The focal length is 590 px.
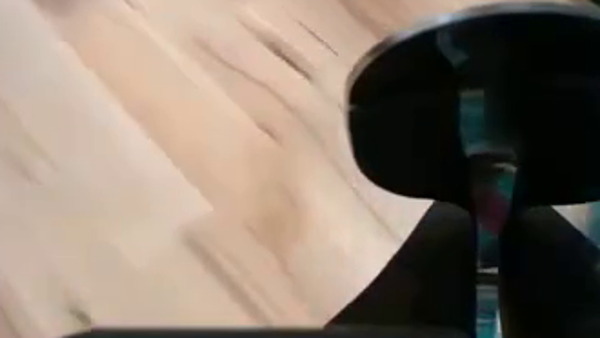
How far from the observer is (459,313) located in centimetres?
6.5

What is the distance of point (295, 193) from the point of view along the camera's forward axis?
30.1 centimetres

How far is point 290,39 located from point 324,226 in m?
0.11

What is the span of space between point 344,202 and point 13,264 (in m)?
0.16

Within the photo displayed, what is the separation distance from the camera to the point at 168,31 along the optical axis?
0.35 meters

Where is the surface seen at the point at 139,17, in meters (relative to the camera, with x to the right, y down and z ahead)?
(-0.091, -0.089, 0.358)

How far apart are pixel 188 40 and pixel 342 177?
0.12 meters

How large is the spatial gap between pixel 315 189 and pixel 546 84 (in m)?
0.22

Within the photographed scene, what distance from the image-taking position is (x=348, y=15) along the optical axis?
334mm

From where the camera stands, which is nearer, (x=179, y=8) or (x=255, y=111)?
(x=255, y=111)

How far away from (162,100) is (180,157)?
0.04 m

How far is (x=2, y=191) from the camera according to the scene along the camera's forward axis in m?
0.33

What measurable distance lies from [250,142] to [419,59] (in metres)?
0.23

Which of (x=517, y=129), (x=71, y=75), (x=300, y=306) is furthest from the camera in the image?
(x=71, y=75)

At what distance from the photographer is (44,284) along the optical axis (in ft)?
1.01

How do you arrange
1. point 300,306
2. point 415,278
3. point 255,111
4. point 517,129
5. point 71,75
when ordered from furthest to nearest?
point 71,75
point 255,111
point 300,306
point 517,129
point 415,278

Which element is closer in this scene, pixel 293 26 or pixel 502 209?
pixel 502 209

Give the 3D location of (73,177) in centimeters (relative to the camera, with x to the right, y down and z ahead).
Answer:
(-11.1, 0.3, 32.7)

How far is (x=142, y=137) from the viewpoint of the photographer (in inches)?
12.95

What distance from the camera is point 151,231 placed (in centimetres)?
30.8

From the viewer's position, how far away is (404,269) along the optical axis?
7.2cm

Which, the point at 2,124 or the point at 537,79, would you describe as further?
the point at 2,124

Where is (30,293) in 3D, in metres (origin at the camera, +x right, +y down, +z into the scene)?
(-0.122, 0.056, 0.308)
